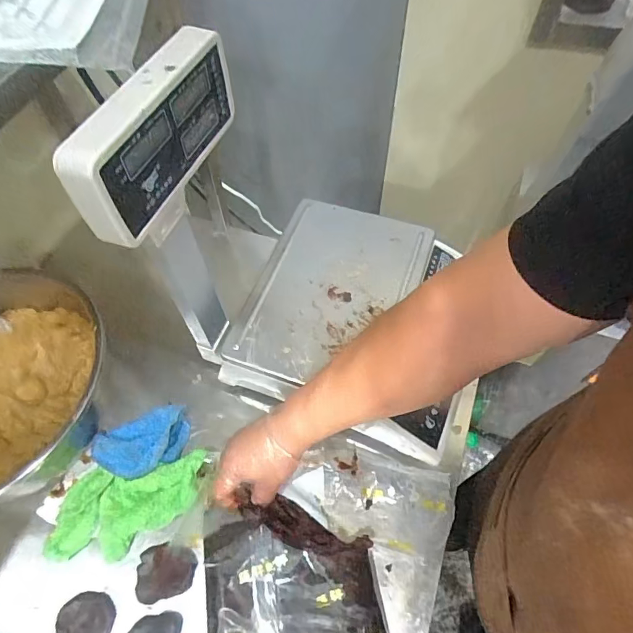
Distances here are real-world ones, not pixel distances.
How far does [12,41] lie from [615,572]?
0.580 m

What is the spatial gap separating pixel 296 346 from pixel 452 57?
899mm

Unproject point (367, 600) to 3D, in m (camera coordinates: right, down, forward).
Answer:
(0.056, 0.312, 0.481)

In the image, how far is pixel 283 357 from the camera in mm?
567

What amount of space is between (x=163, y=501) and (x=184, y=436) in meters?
0.090

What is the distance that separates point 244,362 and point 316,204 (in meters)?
0.289

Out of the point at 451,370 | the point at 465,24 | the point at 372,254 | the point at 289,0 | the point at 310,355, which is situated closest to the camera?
the point at 451,370

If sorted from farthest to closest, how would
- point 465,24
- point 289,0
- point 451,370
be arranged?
point 465,24, point 289,0, point 451,370

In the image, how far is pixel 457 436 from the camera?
2.123ft

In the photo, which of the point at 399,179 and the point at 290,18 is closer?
the point at 290,18

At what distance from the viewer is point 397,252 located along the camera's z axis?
0.657 meters

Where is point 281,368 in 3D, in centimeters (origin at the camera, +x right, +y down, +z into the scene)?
(-4.5, 6.7, 56.2)

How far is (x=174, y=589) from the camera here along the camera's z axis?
537mm

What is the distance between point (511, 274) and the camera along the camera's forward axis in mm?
327

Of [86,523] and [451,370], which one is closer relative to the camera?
[451,370]

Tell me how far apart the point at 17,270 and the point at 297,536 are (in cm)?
55.4

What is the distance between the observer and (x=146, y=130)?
1.238 feet

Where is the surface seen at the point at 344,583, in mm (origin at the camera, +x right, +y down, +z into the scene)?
(31, 297, 486)

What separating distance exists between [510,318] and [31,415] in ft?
2.199

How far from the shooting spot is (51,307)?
71.2 cm

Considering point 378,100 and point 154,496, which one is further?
point 378,100

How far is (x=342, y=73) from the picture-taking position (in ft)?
4.098

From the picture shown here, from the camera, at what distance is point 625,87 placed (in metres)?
0.592
